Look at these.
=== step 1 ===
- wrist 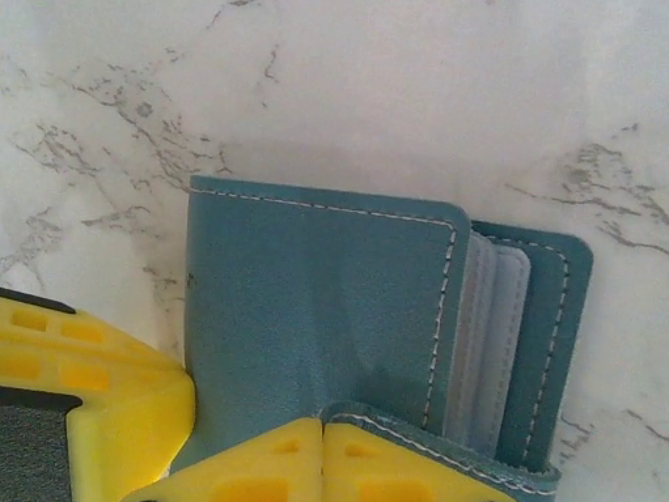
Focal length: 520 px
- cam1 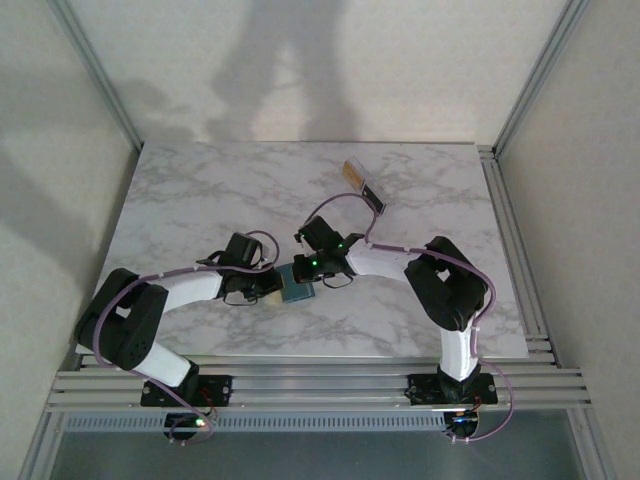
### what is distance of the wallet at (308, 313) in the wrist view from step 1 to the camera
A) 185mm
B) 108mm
B)

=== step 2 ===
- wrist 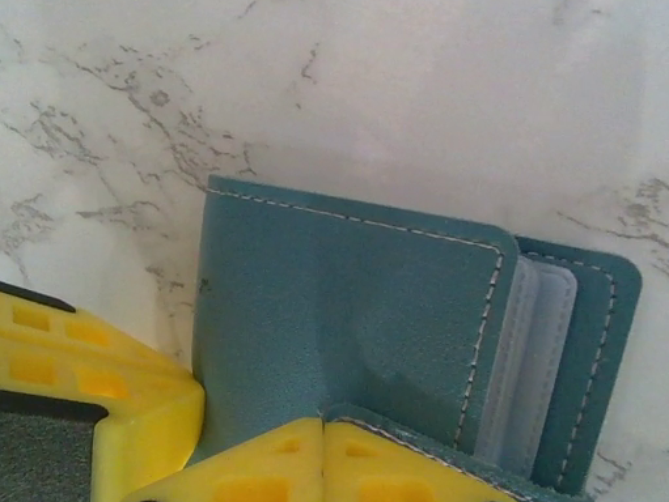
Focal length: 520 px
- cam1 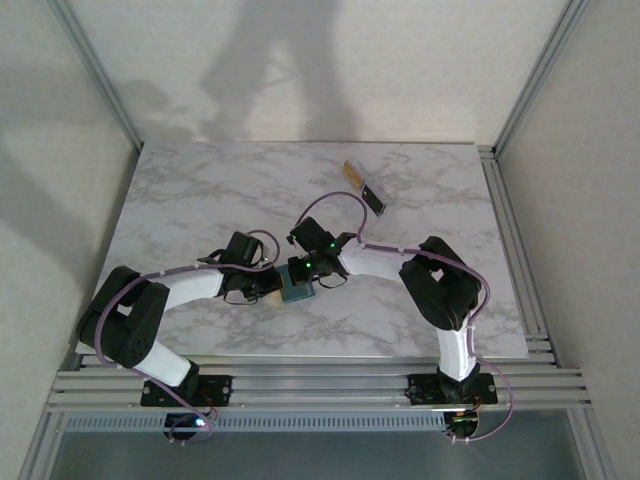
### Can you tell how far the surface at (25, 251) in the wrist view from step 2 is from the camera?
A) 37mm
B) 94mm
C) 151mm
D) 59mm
C)

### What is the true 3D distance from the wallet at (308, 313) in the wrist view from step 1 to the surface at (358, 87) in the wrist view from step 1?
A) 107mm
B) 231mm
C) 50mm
C)

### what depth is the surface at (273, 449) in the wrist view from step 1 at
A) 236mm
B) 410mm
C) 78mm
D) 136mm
C)

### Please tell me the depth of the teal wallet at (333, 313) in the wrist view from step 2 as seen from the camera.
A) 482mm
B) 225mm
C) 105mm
C)

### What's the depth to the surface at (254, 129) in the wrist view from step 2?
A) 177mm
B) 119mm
B)

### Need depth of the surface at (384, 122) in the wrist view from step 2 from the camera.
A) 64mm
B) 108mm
B)

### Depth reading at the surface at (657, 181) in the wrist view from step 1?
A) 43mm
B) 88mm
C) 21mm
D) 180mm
B)

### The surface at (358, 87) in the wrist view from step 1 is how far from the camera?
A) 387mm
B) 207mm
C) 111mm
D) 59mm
C)

